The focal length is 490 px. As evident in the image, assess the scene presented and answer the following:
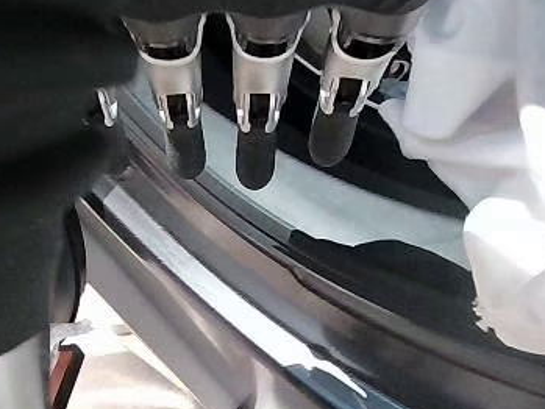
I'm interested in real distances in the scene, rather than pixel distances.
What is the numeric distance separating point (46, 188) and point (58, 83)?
1.2 centimetres

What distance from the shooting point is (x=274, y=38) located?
0.134 metres

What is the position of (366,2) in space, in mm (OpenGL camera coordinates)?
(14, 31, -89)

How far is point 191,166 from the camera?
6.95 inches

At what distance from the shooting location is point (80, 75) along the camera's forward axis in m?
0.057

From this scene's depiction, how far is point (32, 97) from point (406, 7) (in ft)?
0.220

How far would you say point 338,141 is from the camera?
16.5 cm

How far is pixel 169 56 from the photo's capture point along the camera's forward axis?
0.138 m

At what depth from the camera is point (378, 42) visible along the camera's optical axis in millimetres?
131

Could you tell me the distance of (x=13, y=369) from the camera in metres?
0.067

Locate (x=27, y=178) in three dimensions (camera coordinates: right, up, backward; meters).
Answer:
(-0.029, 0.003, -0.057)

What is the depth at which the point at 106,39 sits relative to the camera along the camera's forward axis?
5.9 cm

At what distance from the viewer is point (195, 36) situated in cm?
13.6

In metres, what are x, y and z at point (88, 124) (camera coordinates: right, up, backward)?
(-0.024, 0.011, -0.064)
